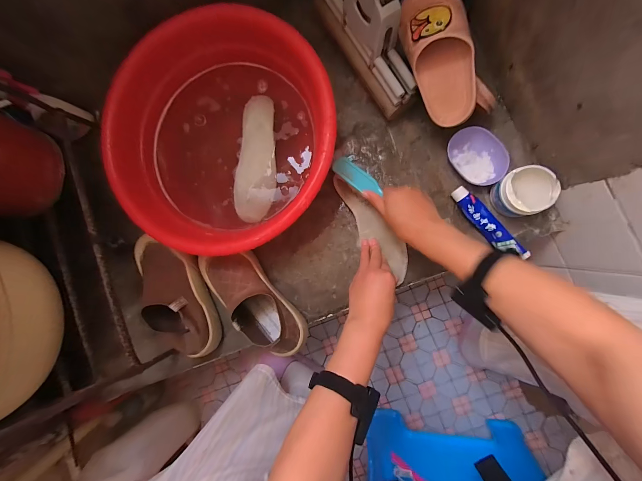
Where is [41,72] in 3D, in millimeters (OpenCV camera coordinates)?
(-515, -309, 499)

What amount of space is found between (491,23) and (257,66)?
1.341 feet

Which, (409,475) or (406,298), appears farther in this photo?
(406,298)

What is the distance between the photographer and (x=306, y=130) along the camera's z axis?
0.504 meters

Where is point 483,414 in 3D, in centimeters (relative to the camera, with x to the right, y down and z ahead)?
(38.6, 41.5, 64.4)

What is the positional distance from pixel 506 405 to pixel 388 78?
755mm

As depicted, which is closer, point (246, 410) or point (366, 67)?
point (246, 410)

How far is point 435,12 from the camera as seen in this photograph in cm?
38.6

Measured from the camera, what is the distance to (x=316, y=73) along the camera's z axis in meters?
0.421

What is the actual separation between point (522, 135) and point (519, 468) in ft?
2.077

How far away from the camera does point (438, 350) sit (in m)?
0.657

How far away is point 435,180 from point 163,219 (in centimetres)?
50.3

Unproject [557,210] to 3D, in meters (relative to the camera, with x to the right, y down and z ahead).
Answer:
(0.412, -0.053, 0.473)

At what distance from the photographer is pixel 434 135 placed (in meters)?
0.508

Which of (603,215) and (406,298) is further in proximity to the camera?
(406,298)

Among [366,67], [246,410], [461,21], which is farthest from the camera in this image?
[366,67]

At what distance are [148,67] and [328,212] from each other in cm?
40.7

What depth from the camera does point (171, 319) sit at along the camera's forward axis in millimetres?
501

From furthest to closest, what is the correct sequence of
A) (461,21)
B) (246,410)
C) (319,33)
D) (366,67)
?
(319,33)
(366,67)
(246,410)
(461,21)

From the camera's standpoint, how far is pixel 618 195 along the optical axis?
365 mm

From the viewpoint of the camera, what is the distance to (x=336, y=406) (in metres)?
0.314

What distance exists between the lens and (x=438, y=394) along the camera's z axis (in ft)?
2.154

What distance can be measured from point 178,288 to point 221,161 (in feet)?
0.836
